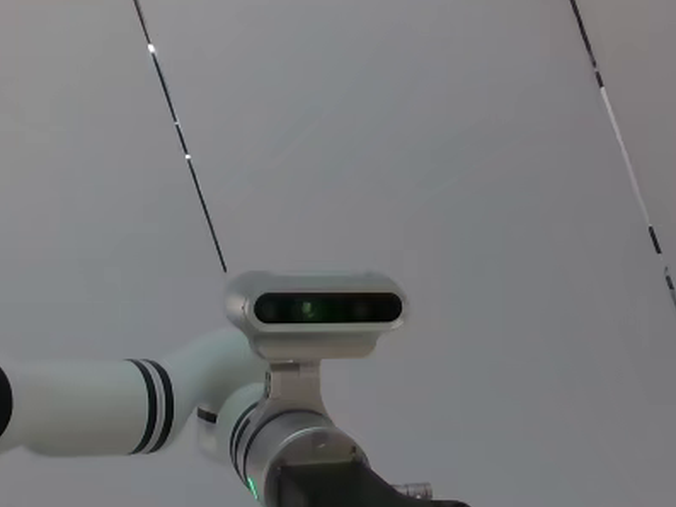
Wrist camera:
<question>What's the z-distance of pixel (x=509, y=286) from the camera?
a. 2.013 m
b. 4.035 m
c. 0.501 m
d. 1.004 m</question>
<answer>d. 1.004 m</answer>
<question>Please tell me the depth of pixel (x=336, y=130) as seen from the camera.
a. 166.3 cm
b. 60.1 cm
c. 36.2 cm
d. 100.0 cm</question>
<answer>d. 100.0 cm</answer>
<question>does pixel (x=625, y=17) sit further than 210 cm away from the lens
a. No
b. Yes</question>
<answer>a. No</answer>
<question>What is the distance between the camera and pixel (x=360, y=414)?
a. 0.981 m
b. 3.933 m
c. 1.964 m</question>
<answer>a. 0.981 m</answer>
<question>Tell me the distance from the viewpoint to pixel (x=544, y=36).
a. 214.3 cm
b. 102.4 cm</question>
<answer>b. 102.4 cm</answer>
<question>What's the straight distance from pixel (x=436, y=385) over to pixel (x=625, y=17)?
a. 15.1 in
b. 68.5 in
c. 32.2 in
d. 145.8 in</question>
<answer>a. 15.1 in</answer>
